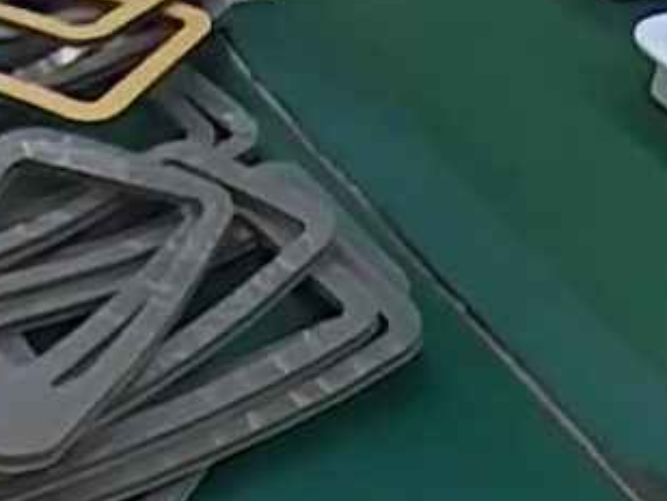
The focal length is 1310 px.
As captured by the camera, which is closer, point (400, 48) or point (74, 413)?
point (74, 413)

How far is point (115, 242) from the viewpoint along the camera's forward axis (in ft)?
1.596

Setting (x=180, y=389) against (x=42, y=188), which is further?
(x=42, y=188)

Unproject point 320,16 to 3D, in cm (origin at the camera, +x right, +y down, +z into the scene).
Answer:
(-0.6, -11.6, 65.7)

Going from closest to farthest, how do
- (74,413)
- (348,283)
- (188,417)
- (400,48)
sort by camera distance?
(74,413) < (188,417) < (348,283) < (400,48)

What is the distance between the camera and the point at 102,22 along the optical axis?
0.582m

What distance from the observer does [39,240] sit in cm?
48.4

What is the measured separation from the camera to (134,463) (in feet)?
1.321

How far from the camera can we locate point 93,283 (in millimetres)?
469

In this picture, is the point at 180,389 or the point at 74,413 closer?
the point at 74,413

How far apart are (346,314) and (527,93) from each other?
0.718 ft

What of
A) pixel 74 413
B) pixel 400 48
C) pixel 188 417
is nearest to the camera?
pixel 74 413

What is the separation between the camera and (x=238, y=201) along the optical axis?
0.492 meters

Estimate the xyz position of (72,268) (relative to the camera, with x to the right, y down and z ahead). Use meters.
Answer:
(-0.094, 0.007, 0.474)

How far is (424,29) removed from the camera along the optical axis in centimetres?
66.2

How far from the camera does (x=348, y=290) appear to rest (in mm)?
460

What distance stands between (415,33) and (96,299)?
0.880ft

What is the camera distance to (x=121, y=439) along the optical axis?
0.403 m

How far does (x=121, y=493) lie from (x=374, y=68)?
30.7cm

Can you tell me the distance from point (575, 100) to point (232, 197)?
20.3 cm

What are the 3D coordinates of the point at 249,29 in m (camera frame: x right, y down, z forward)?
(-0.040, -0.105, 0.629)

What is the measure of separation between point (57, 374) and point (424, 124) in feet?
0.891

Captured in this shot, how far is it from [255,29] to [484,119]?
11.8 cm
